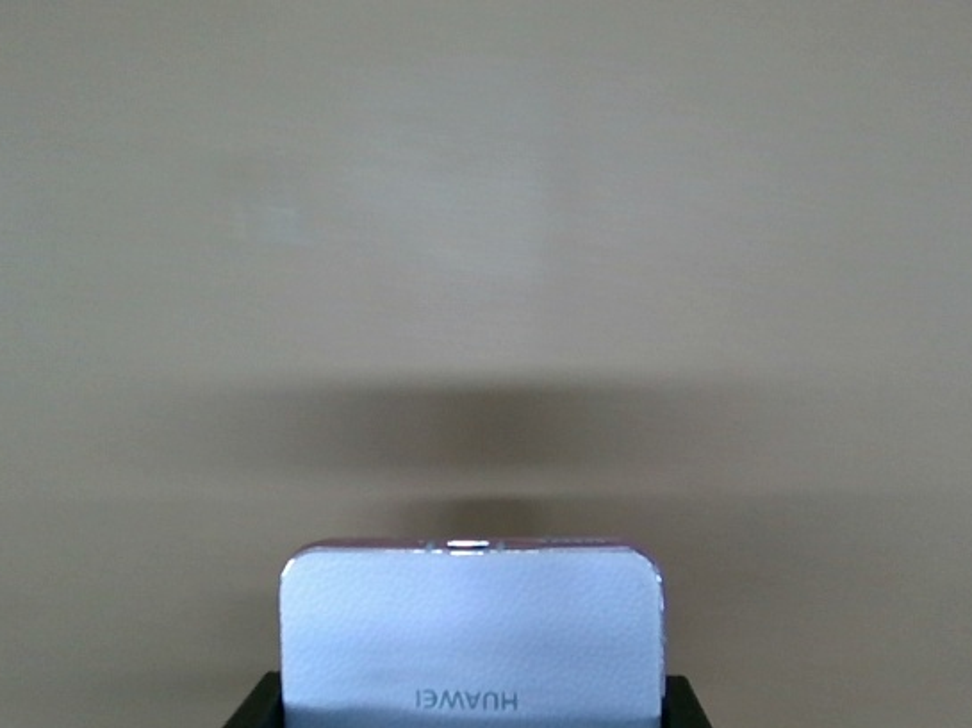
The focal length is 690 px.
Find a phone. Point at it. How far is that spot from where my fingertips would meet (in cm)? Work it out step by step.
Where the fingertips would meet: at (475, 697), depth ≈ 16.4 cm
Phone: at (475, 682), depth ≈ 12.9 cm
Ahead = object depth - fingertip depth = 12.9 - 16.4 = -3.5 cm
Right of the fingertips ≈ 0.2 cm
Down from the fingertips ≈ -1.6 cm
Distance = sqrt(ahead^2 + right^2 + down^2) = sqrt((-3.5)^2 + 0.2^2 + (-1.6)^2) = 3.9 cm
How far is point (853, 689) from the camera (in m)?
0.25
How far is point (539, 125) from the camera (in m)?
0.21
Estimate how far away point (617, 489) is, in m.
0.24
